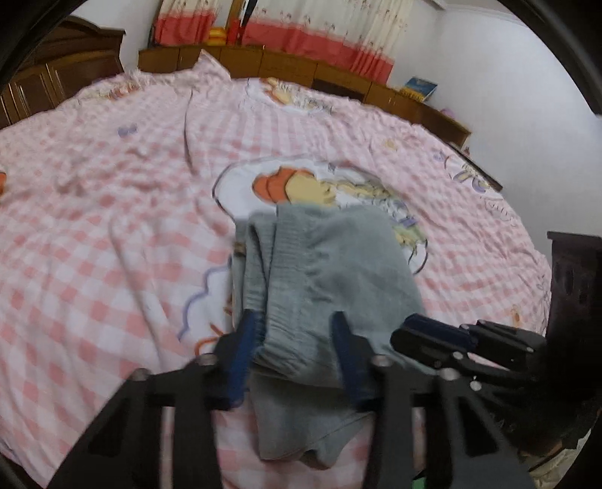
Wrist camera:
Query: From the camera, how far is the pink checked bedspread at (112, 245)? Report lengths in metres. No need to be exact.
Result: 0.17 meters
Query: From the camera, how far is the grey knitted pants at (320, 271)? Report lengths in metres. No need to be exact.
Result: 0.16 meters
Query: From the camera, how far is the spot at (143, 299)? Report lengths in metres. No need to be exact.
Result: 0.14 meters
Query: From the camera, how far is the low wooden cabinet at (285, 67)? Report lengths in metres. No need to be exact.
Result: 1.60 meters
